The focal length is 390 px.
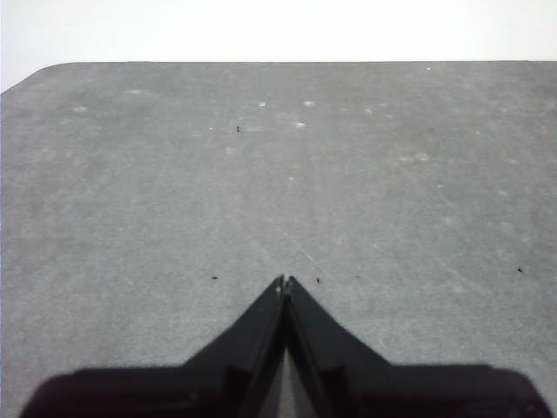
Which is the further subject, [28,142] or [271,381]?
[28,142]

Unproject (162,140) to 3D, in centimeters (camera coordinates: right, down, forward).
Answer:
(-14.2, -8.0, 45.7)

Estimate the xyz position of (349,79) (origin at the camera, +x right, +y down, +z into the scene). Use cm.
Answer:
(10.4, -21.0, 63.9)

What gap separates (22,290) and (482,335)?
0.30 meters

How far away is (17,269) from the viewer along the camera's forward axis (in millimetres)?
287

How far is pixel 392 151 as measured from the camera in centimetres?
43.9

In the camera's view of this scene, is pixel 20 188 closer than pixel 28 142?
Yes

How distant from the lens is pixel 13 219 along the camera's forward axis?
1.096ft

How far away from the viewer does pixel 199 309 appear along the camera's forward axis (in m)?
0.26

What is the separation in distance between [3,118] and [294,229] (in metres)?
0.43

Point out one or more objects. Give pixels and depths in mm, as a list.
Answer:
- bare table (260, 174): 396 mm

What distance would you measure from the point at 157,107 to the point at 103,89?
121mm

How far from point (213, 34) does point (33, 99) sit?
30.2 centimetres

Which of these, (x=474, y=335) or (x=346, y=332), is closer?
(x=346, y=332)

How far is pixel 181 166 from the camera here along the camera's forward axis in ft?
1.34

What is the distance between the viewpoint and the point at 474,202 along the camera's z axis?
359 mm

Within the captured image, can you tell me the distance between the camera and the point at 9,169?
15.77 inches

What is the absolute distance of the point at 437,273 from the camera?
28.5cm
